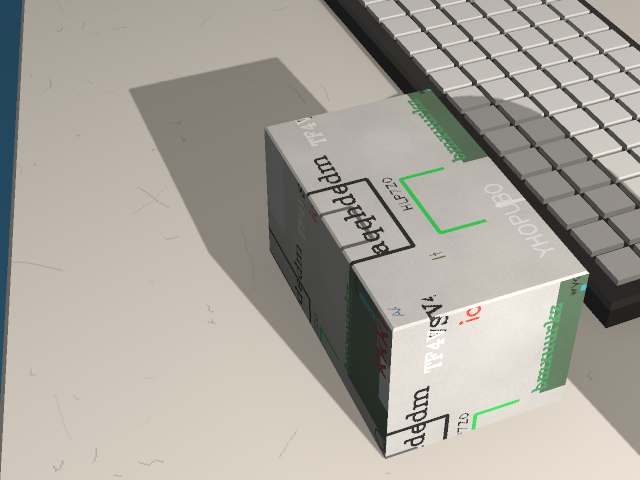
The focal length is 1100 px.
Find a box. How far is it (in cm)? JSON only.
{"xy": [420, 269], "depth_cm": 37.8}
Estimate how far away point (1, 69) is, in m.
2.225
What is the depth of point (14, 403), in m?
0.422
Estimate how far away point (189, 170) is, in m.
0.532
